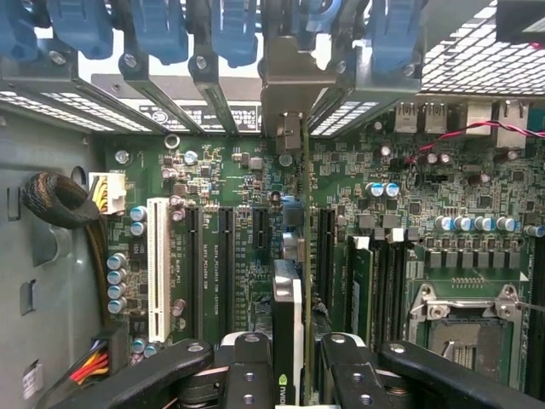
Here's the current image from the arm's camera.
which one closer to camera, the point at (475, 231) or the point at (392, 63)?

The point at (392, 63).

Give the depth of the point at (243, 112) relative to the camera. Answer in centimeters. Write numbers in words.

Twenty-one centimetres.

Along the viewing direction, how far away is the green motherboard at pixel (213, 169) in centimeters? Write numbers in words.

Twenty-one centimetres.

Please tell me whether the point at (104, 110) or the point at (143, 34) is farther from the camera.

The point at (104, 110).

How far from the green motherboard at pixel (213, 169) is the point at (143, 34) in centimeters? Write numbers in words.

Thirteen centimetres.

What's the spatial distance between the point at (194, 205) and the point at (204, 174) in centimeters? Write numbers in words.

Two centimetres.

